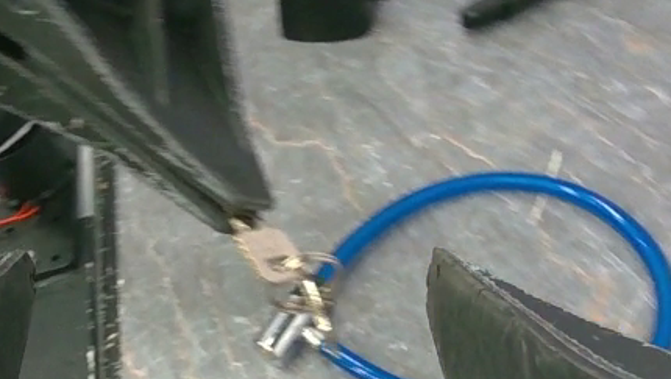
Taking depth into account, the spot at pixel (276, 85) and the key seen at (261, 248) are forty-four centimetres apart.
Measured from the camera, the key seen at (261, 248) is seventeen centimetres away.
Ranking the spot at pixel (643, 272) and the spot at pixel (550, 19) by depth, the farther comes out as the spot at pixel (550, 19).
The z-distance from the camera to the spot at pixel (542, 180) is forty-nine centimetres.
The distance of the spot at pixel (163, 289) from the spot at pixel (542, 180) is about twenty-seven centimetres.
